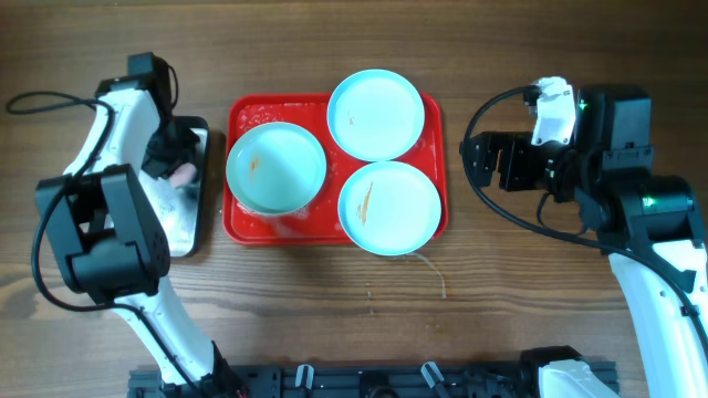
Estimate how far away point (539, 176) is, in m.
0.574
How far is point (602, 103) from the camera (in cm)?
48.0
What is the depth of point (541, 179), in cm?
57.2
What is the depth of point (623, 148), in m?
0.476
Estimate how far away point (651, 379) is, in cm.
43.7
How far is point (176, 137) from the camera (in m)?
0.781
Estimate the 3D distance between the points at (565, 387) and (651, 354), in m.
0.208
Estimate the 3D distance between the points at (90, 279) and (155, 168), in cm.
33.6
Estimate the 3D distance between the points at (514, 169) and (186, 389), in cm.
50.9
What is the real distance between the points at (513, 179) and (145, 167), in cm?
56.6
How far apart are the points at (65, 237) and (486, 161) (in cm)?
45.5
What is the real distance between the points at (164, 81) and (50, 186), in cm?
31.7
